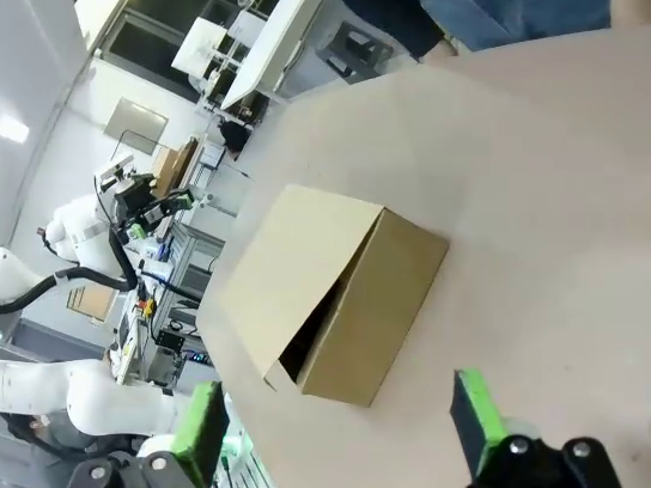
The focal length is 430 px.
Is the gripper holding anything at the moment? No, its jaws are open and nothing is between them but the view of the table and box beyond.
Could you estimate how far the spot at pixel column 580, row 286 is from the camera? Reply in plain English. It's 10.7 in away.
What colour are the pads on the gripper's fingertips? Bright green
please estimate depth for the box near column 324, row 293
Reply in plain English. 15.2 in.
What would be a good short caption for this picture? Cardboard box on a robot lab table
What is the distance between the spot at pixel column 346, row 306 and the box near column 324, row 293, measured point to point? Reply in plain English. Close to 1.0 in.
